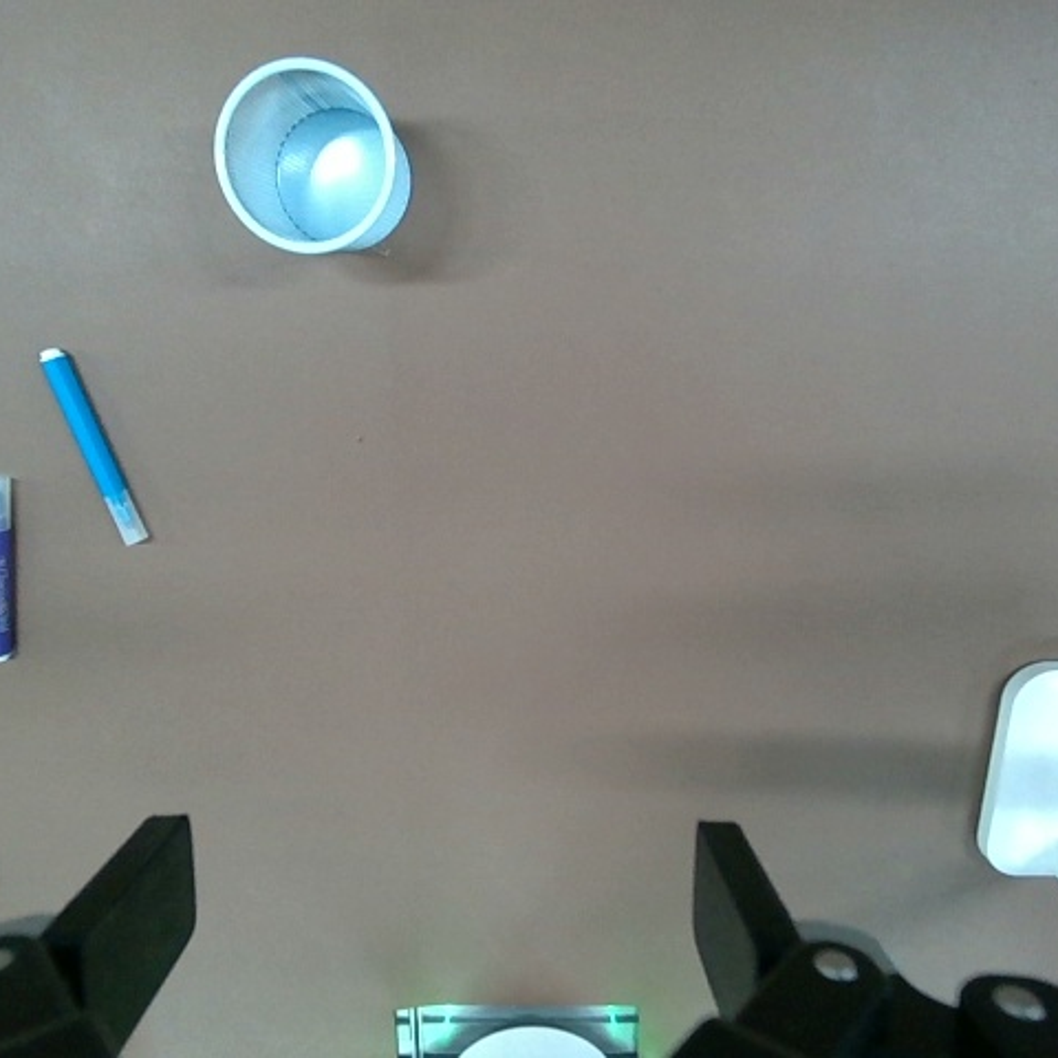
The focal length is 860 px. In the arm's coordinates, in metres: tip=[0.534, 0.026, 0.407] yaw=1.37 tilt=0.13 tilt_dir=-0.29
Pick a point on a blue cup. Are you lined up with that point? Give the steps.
Blue cup: pixel (311, 159)
Where the gripper would land: (494, 470)
Gap right in the picture ≈ -0.103 m
Gap up in the picture ≈ 0.187 m
Picture right, in the arm's axes = (cos(yaw), sin(yaw)) = (cos(1.37), sin(1.37)) = (0.199, 0.980)
Picture up, in the arm's axes = (-sin(yaw), cos(yaw)) = (-0.980, 0.199)
Move = gap right × picture right + gap up × picture up = -0.103 × (0.199, 0.980) + 0.187 × (-0.980, 0.199) = (-0.204, -0.064) m
Target = tip + move = (0.534, 0.026) + (-0.204, -0.064) = (0.330, -0.038) m
Distance to move = √((-0.204)² + (-0.064)²) = 0.214 m
Lined up (within 0.02 m)? 0.214 ≥ 0.02, so no
